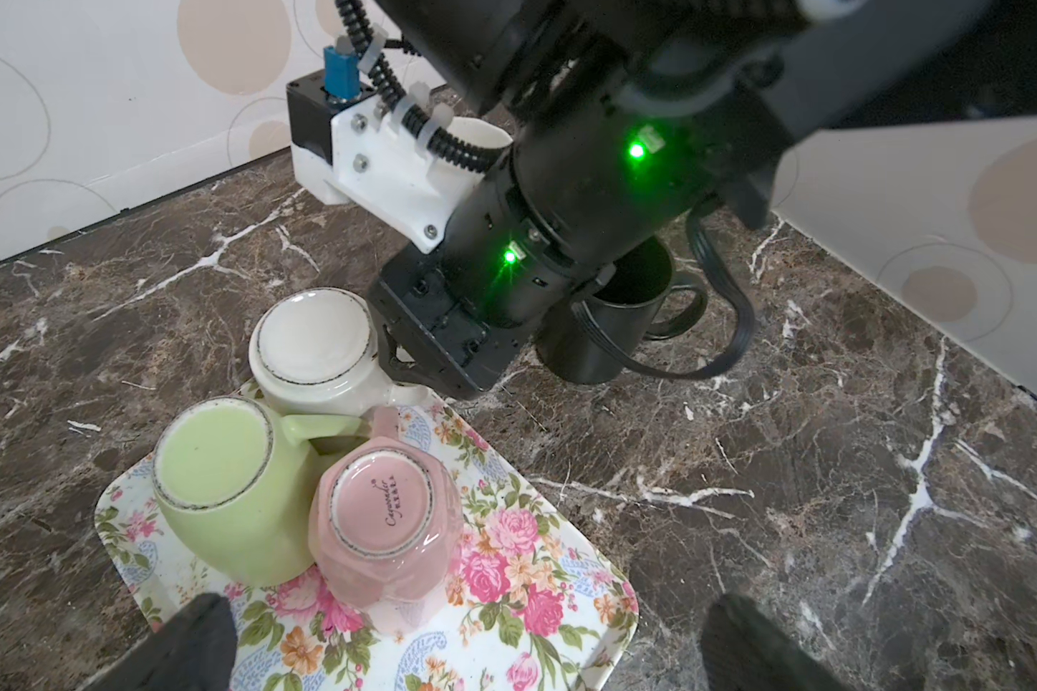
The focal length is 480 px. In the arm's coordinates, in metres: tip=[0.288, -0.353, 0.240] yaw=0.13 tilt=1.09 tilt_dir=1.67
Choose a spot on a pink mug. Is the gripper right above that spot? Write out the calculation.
Pink mug: pixel (385, 523)
Where the gripper would land: (445, 680)
Error right in the image ~ -0.031 m
Error up in the image ~ 0.051 m
Image right, in the arm's axes = (cos(yaw), sin(yaw)) = (cos(0.13), sin(0.13)) = (0.992, 0.130)
Image up, in the arm's axes = (-sin(yaw), cos(yaw)) = (-0.130, 0.992)
Move = error right * image right + error up * image up = -0.031 * (0.992, 0.130) + 0.051 * (-0.130, 0.992) = (-0.037, 0.047) m
Goal = tip + move = (0.288, -0.353) + (-0.037, 0.047) = (0.251, -0.306) m
Distance to move = sqrt((-0.037)**2 + 0.047**2) = 0.060 m
Lined up (within 0.02 m)? 0.060 >= 0.02, so no
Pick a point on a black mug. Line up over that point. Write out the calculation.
Black mug: pixel (657, 278)
Where the gripper would land: (445, 680)
Error right in the image ~ 0.143 m
Error up in the image ~ 0.222 m
Image right, in the arm's axes = (cos(yaw), sin(yaw)) = (cos(0.13), sin(0.13)) = (0.992, 0.130)
Image up, in the arm's axes = (-sin(yaw), cos(yaw)) = (-0.130, 0.992)
Move = error right * image right + error up * image up = 0.143 * (0.992, 0.130) + 0.222 * (-0.130, 0.992) = (0.113, 0.239) m
Goal = tip + move = (0.288, -0.353) + (0.113, 0.239) = (0.401, -0.114) m
Distance to move = sqrt(0.113**2 + 0.239**2) = 0.264 m
Lined up already (within 0.02 m)? 0.264 >= 0.02, so no
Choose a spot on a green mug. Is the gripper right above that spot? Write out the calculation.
Green mug: pixel (238, 463)
Where the gripper would land: (445, 680)
Error right in the image ~ -0.104 m
Error up in the image ~ 0.078 m
Image right, in the arm's axes = (cos(yaw), sin(yaw)) = (cos(0.13), sin(0.13)) = (0.992, 0.130)
Image up, in the arm's axes = (-sin(yaw), cos(yaw)) = (-0.130, 0.992)
Move = error right * image right + error up * image up = -0.104 * (0.992, 0.130) + 0.078 * (-0.130, 0.992) = (-0.113, 0.064) m
Goal = tip + move = (0.288, -0.353) + (-0.113, 0.064) = (0.175, -0.289) m
Distance to move = sqrt((-0.113)**2 + 0.064**2) = 0.130 m
Lined up (within 0.02 m)? 0.130 >= 0.02, so no
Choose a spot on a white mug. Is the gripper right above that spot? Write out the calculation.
White mug: pixel (314, 341)
Where the gripper would land: (445, 680)
Error right in the image ~ -0.087 m
Error up in the image ~ 0.161 m
Image right, in the arm's axes = (cos(yaw), sin(yaw)) = (cos(0.13), sin(0.13)) = (0.992, 0.130)
Image up, in the arm's axes = (-sin(yaw), cos(yaw)) = (-0.130, 0.992)
Move = error right * image right + error up * image up = -0.087 * (0.992, 0.130) + 0.161 * (-0.130, 0.992) = (-0.107, 0.148) m
Goal = tip + move = (0.288, -0.353) + (-0.107, 0.148) = (0.181, -0.205) m
Distance to move = sqrt((-0.107)**2 + 0.148**2) = 0.183 m
Lined up (within 0.02 m)? 0.183 >= 0.02, so no
